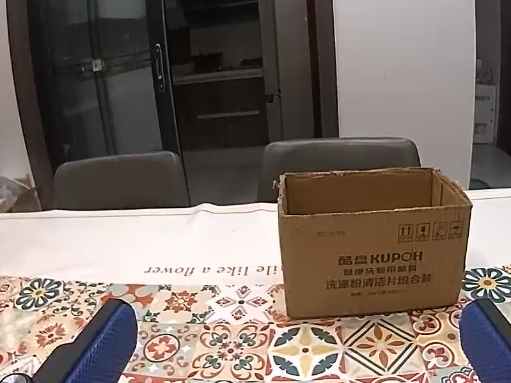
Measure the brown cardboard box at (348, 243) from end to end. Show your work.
True size ≈ 22.5 cm
Edge pixels: (280, 246), (468, 238)
Size in the image = √((468 − 280)² + (246 − 238)²) = 188 px
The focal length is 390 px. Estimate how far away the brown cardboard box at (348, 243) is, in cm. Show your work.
Distance from the camera = focal length × true size ÷ size in the image = 390 × 22.5 ÷ 188 = 46.7 cm
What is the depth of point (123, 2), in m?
1.499
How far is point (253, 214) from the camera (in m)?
0.799
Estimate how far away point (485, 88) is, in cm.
335.8
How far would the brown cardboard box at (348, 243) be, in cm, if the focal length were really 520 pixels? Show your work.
Distance from the camera = focal length × true size ÷ size in the image = 520 × 22.5 ÷ 188 = 62.2 cm
